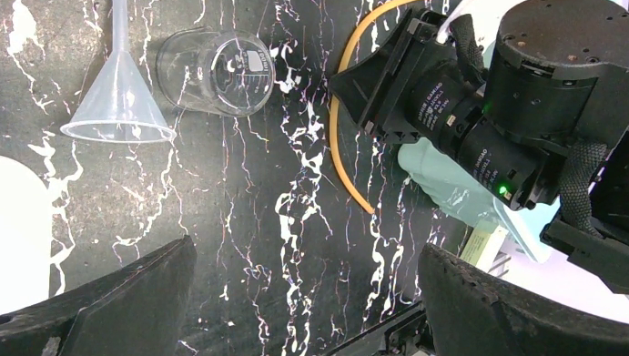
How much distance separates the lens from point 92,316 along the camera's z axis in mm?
77

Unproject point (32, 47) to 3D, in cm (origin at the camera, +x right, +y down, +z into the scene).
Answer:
(-16.3, -7.5, 22.6)

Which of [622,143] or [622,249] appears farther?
[622,143]

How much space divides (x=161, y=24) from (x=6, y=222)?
15.8cm

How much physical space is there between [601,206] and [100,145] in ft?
0.995

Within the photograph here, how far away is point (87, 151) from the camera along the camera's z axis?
256mm

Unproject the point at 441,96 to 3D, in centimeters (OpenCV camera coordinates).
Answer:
(8.6, -5.4, 26.9)

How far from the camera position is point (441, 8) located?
47.4 cm

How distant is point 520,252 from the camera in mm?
778

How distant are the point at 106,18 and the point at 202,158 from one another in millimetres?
114

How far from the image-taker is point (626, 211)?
0.198 meters

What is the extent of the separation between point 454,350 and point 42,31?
0.267m

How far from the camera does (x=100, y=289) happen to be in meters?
0.092

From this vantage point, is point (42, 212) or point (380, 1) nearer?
point (42, 212)

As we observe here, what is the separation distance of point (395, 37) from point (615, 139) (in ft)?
0.528

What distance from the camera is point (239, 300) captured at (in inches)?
14.34

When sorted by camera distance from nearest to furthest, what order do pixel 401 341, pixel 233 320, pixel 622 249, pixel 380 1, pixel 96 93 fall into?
pixel 622 249
pixel 96 93
pixel 233 320
pixel 380 1
pixel 401 341

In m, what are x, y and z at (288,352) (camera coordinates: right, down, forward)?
(-0.029, 0.193, 0.424)

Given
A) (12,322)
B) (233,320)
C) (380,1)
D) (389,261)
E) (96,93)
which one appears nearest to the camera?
(12,322)

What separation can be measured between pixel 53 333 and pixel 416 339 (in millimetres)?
606

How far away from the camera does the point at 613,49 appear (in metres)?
0.171

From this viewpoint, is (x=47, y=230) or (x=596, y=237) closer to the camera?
(x=596, y=237)

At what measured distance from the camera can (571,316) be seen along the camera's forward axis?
0.257ft
